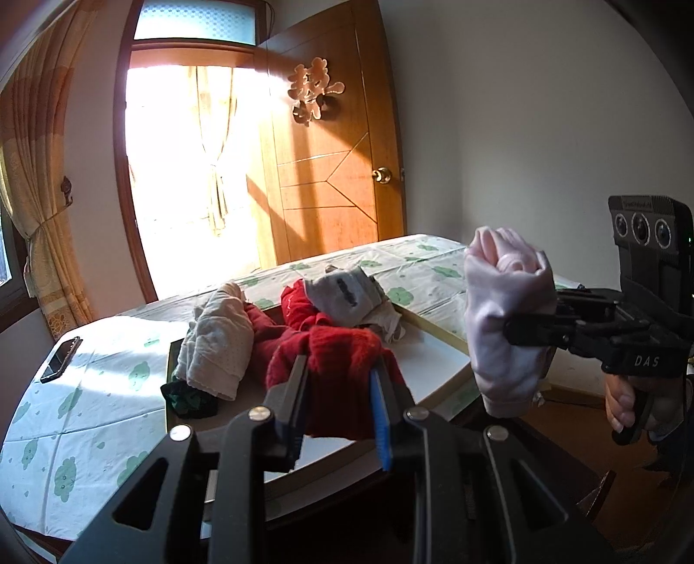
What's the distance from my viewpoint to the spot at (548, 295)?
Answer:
about 111 mm
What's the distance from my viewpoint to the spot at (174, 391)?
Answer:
about 208 mm
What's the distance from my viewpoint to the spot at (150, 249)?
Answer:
about 2105 mm
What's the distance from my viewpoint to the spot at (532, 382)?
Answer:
about 125 mm
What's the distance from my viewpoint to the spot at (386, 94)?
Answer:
about 786 mm
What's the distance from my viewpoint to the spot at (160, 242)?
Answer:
about 2195 mm
